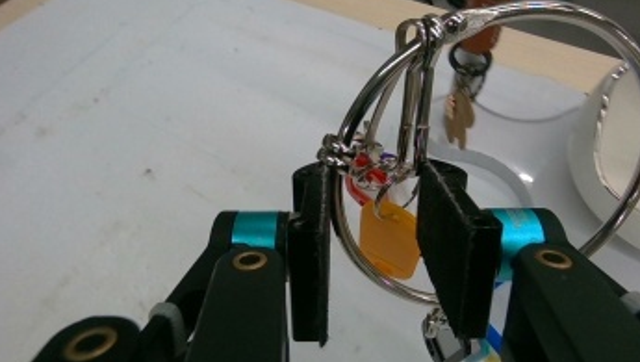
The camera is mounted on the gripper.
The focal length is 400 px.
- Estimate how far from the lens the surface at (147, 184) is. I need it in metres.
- around 0.34 metres
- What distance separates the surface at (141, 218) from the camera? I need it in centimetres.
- around 32 centimetres
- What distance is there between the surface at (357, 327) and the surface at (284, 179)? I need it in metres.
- around 0.13 metres
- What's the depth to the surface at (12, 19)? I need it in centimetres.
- around 52 centimetres
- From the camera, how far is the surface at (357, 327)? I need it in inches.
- around 10 inches
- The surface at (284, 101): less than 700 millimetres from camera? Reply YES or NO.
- YES
